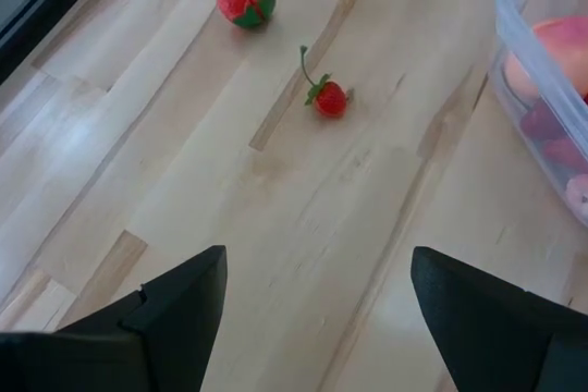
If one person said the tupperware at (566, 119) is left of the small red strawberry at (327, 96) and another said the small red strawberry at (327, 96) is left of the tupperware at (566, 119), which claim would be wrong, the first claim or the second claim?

the first claim

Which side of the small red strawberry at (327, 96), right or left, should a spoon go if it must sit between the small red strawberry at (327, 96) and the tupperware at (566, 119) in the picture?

right

